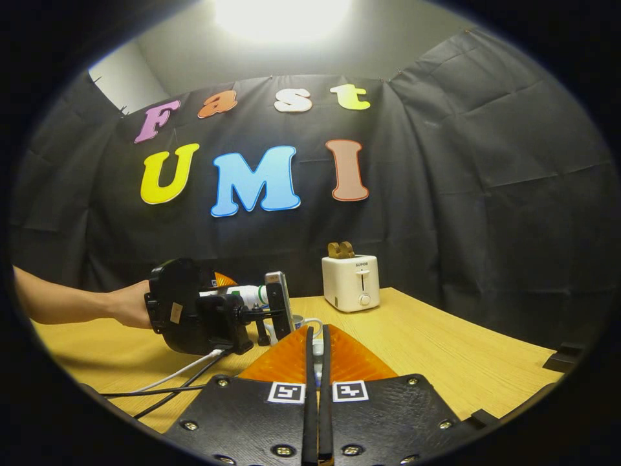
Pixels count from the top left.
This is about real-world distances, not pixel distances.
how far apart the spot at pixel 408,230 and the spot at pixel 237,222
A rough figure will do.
66cm
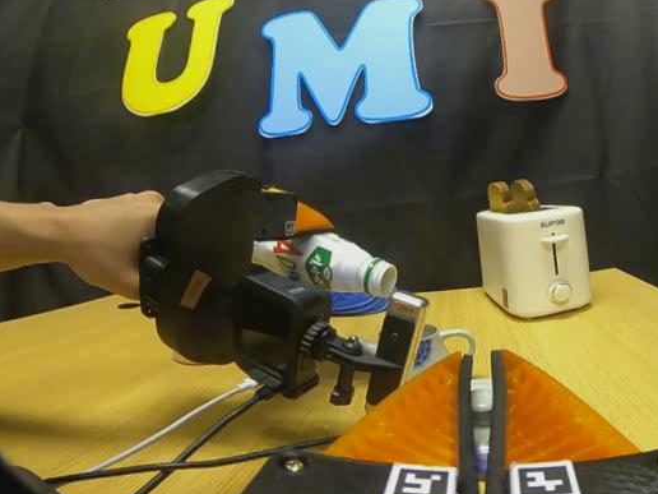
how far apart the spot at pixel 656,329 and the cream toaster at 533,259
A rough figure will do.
19cm
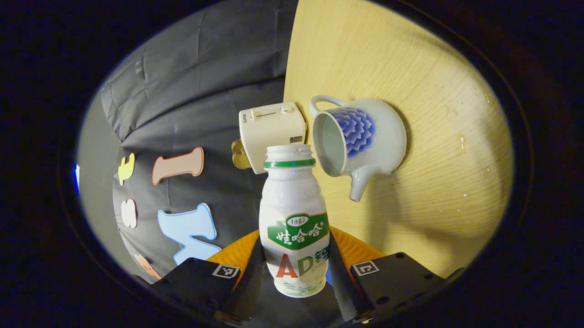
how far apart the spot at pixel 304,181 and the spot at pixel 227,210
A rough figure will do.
49cm
